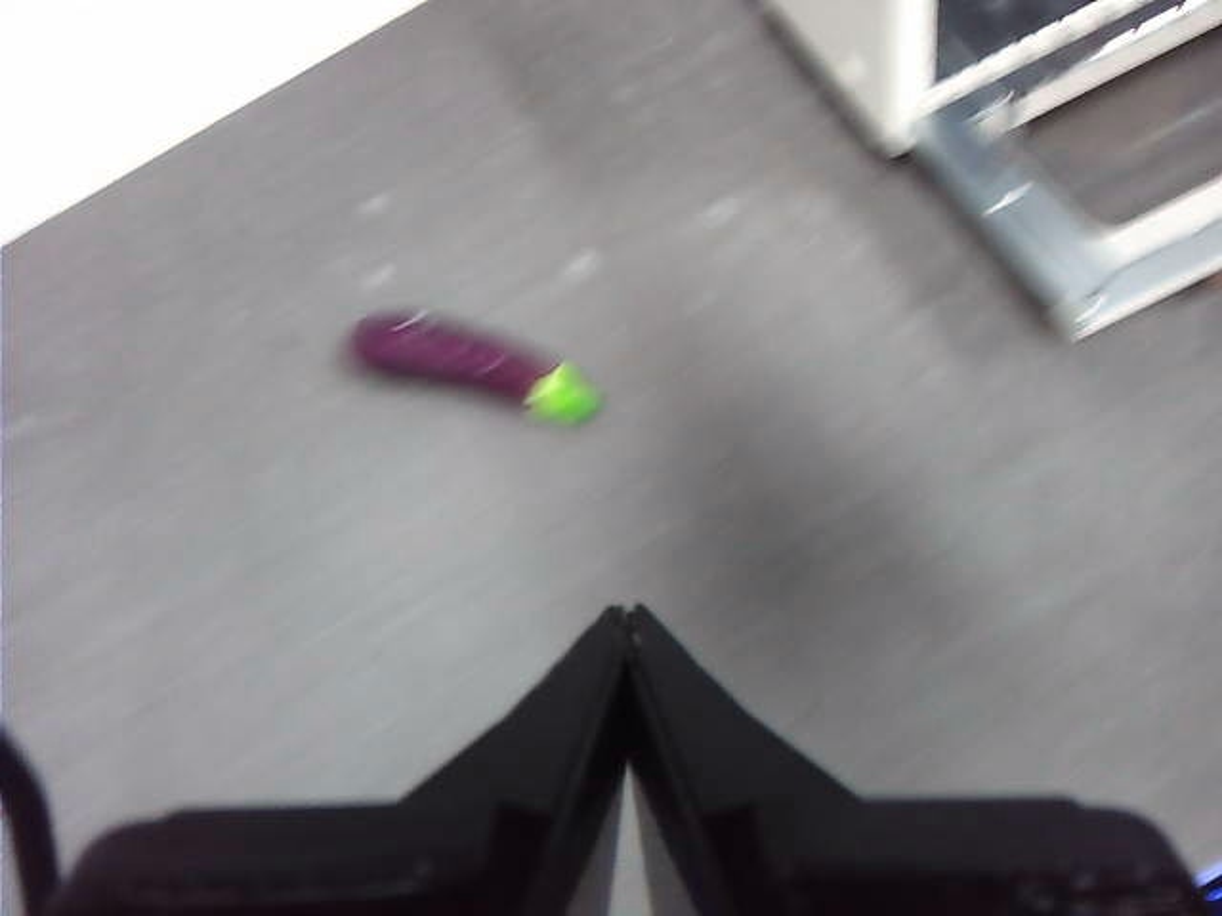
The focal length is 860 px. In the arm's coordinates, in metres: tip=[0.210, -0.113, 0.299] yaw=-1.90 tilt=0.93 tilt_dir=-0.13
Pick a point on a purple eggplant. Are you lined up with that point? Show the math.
Purple eggplant: at (413, 344)
Where the gripper would land if it went straight down: (817, 881)
Offset right in the image ~ -0.198 m
Offset up in the image ~ 0.291 m
Image right, in the arm's axes = (cos(yaw), sin(yaw)) = (cos(-1.90), sin(-1.90)) = (-0.323, -0.946)
Image up, in the arm's axes = (-sin(yaw), cos(yaw)) = (0.946, -0.323)
Move = offset right * image right + offset up * image up = -0.198 * (-0.323, -0.946) + 0.291 * (0.946, -0.323) = (0.339, 0.093) m
Goal = tip + move = (0.210, -0.113) + (0.339, 0.093) = (0.549, -0.020) m
Distance to move = sqrt(0.339**2 + 0.093**2) = 0.352 m
Lined up (within 0.02 m)? 0.352 >= 0.02, so no
